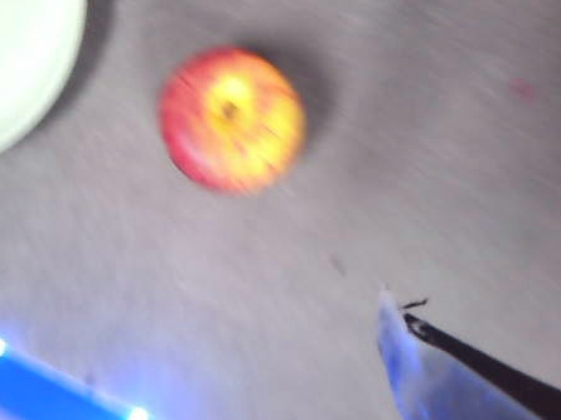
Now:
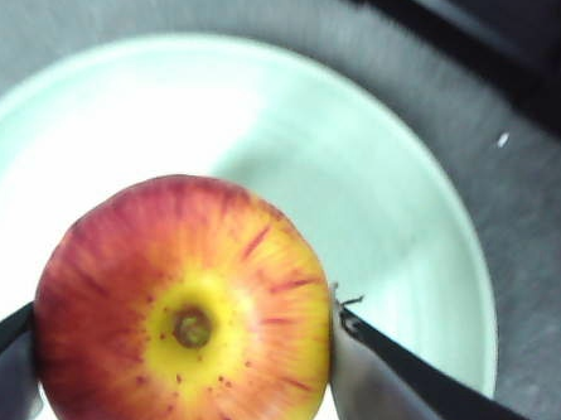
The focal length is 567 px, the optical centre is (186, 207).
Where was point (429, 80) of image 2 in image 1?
out of view
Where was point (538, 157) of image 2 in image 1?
out of view
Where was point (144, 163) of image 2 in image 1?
out of view
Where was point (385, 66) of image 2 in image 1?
out of view
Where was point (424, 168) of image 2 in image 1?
out of view
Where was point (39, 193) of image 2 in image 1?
out of view
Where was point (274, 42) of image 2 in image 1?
out of view
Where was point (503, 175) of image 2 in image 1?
out of view
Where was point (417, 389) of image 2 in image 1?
on the gripper
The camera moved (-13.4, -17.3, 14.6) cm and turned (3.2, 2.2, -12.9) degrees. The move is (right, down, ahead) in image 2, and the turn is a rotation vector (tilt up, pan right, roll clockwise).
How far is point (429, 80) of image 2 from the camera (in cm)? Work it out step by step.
In image 1: out of view, so can't triangulate
Depth ≈ 20.8 cm
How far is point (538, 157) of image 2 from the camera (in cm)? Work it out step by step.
In image 1: out of view, so can't triangulate
Depth ≈ 20.2 cm
